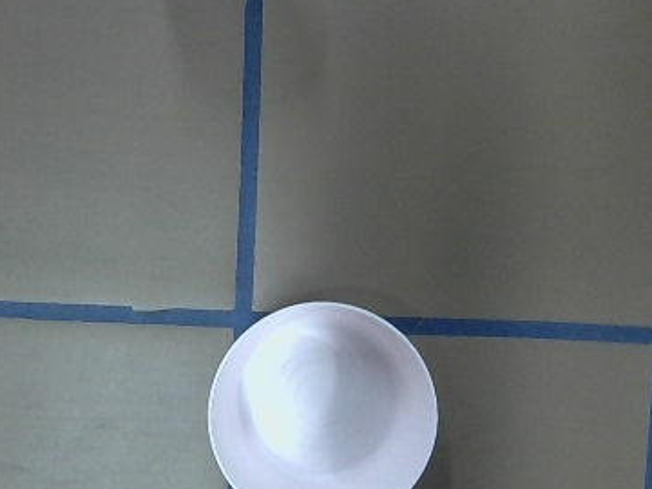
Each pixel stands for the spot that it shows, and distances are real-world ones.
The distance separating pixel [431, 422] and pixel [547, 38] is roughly 9 inches.
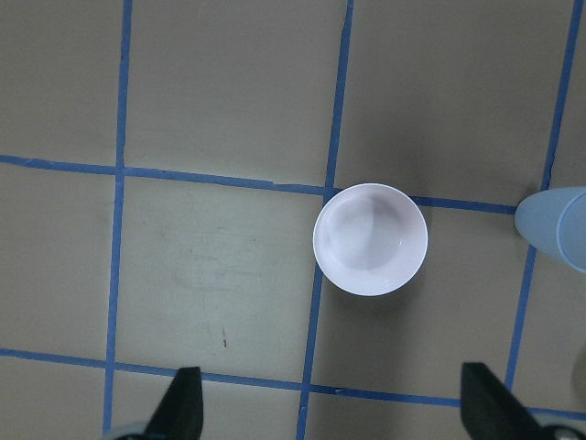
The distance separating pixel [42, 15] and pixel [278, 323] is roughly 17 inches.
